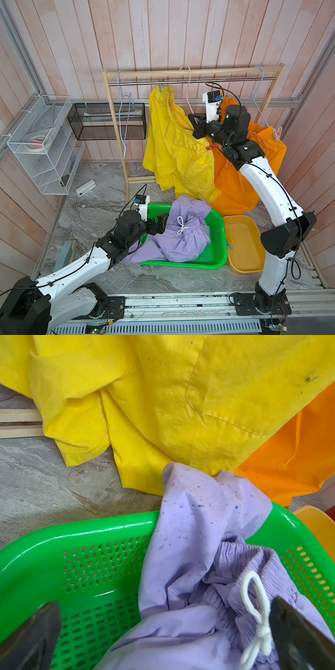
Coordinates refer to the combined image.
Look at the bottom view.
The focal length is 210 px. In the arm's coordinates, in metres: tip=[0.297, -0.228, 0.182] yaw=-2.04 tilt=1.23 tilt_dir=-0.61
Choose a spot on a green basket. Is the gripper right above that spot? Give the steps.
Green basket: at (1, 582)
Where the gripper would land: (111, 649)
Error right in the picture ~ -0.087 m
Error up in the picture ~ 0.026 m
Picture right, in the arm's axes = (cos(yaw), sin(yaw)) = (cos(-2.04), sin(-2.04)) = (-0.452, -0.892)
Picture up, in the arm's axes = (-sin(yaw), cos(yaw)) = (0.892, -0.452)
Move = error right * picture right + error up * picture up = -0.087 * (-0.452, -0.892) + 0.026 * (0.892, -0.452) = (0.063, 0.066) m
Goal = tip + move = (0.297, -0.228) + (0.063, 0.066) = (0.360, -0.162) m
Distance to move = sqrt(0.063**2 + 0.066**2) = 0.091 m
Lined up (within 0.02 m)? 0.091 >= 0.02, so no
